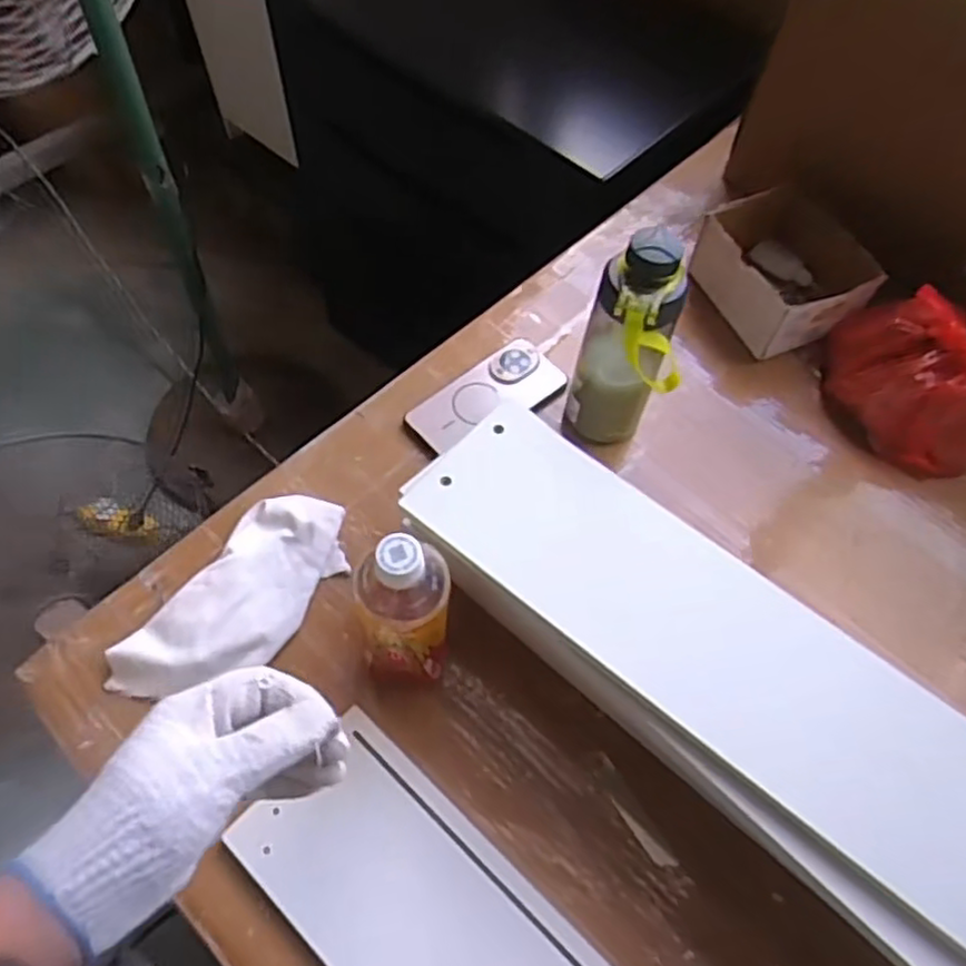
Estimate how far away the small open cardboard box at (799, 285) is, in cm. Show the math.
Edge pixels: (722, 209), (822, 337)
Real size: about 18.2 cm
Size in pixels = sqrt((822 - 722)^2 + (337 - 209)^2) = 162 px
Focal length: about 750 px
Distance from the camera = focal length * real size / size in pixels = 750 * 18.2 / 162 = 84.3 cm
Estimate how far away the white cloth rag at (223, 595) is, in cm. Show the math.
Edge pixels: (145, 698), (340, 506)
Real size: about 23.0 cm
Size in pixels = sqrt((340 - 145)^2 + (698 - 506)^2) = 274 px
Distance from the camera = focal length * real size / size in pixels = 750 * 23.0 / 274 = 63.0 cm
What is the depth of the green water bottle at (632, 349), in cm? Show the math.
Edge pixels: (669, 227), (605, 445)
Real size: about 20.1 cm
Size in pixels = sqrt((669 - 605)^2 + (445 - 227)^2) = 227 px
Distance from the camera = focal length * real size / size in pixels = 750 * 20.1 / 227 = 66.4 cm
